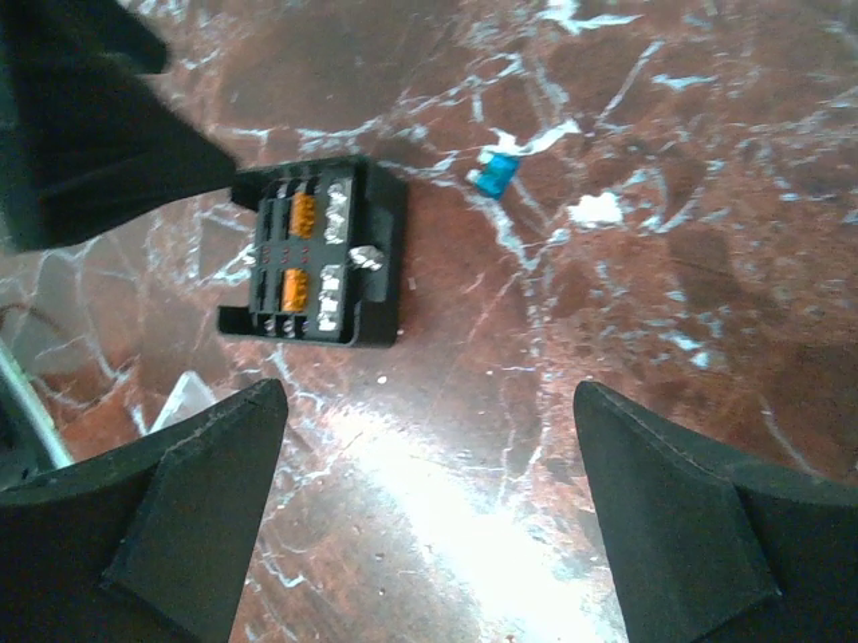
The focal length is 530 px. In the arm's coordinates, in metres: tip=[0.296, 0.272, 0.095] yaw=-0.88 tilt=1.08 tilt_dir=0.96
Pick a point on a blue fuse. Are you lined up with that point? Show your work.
Blue fuse: pixel (502, 166)
Going straight down, the gripper lands at: (509, 392)
Error right in the picture ≈ 0.001 m
Error up in the picture ≈ 0.097 m
Picture right, in the arm's axes = (cos(yaw), sin(yaw)) = (cos(-0.88), sin(-0.88)) = (0.637, -0.771)
Picture up, in the arm's axes = (-sin(yaw), cos(yaw)) = (0.771, 0.637)
Move = error right · picture right + error up · picture up = 0.001 · (0.637, -0.771) + 0.097 · (0.771, 0.637) = (0.075, 0.061) m
New position = tip + move = (0.296, 0.272) + (0.075, 0.061) = (0.371, 0.333) m
Distance to move = √(0.075² + 0.061²) = 0.097 m
Lined up (within 0.02 m)? 0.097 ≥ 0.02, so no
